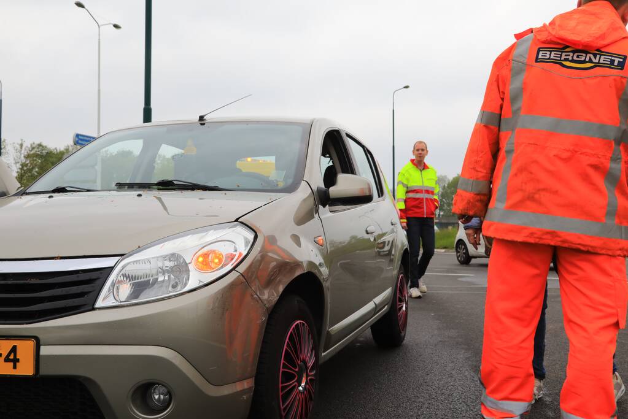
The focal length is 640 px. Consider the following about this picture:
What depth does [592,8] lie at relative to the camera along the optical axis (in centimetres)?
254

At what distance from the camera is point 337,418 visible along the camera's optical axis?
329cm

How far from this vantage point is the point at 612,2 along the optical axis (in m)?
2.61

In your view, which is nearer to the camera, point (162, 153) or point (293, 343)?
point (293, 343)

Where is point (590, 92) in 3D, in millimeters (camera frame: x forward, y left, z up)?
(2420, -1041, 439)

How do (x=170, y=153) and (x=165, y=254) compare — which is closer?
(x=165, y=254)

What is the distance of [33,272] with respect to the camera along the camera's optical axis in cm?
214

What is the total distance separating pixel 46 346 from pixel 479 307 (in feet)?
19.6

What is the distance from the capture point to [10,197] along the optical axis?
3.24 m

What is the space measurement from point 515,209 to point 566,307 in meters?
0.43

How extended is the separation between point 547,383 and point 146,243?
279 centimetres

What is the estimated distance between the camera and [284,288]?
8.36ft

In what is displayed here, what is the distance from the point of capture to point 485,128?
2.70 meters

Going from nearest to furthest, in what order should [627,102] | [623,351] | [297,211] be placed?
[627,102], [297,211], [623,351]

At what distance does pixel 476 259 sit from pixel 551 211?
16.6 m

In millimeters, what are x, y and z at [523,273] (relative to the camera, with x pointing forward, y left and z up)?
(2537, -825, -252)

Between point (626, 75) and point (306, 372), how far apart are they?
1.77 m

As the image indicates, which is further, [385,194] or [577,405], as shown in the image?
[385,194]

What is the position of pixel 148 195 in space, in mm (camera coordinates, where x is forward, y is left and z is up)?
(2945, 758, 65)

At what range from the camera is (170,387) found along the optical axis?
6.84ft

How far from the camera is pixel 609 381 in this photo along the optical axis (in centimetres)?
233

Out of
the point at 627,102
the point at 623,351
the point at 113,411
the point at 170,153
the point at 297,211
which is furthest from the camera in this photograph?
the point at 623,351

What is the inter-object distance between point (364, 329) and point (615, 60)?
2.19 m
